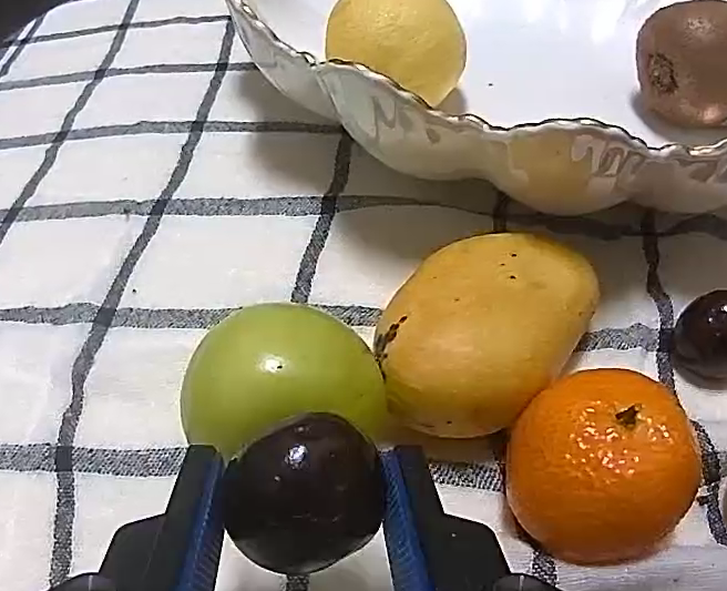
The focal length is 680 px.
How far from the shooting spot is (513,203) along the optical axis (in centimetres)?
24.6

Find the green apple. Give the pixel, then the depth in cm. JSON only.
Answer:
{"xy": [283, 375], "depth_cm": 14.3}

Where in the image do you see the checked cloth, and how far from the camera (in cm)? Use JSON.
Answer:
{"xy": [45, 227], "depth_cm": 23.4}

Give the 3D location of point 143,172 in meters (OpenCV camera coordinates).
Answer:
(-0.086, -0.049, 0.256)

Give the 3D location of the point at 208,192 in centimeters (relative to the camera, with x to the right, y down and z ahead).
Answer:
(-5.7, -3.9, 24.7)

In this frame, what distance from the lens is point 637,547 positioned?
0.140 metres

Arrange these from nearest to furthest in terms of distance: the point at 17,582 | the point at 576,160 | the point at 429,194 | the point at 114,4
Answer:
the point at 17,582 < the point at 576,160 < the point at 429,194 < the point at 114,4

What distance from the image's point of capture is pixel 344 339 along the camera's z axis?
156 mm

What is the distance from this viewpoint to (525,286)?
17.6 cm

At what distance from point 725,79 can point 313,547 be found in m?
0.239

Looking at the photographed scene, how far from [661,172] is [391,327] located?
0.091 m

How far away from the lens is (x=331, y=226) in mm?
236

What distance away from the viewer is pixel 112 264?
222mm

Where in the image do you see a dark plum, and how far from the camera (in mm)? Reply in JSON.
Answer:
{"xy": [304, 507], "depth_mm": 106}

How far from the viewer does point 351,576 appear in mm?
154

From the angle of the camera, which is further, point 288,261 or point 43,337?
point 288,261

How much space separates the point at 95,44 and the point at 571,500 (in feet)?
1.069

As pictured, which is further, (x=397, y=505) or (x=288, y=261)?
(x=288, y=261)

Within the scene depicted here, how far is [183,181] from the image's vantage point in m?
0.252

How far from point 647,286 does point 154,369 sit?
0.162m
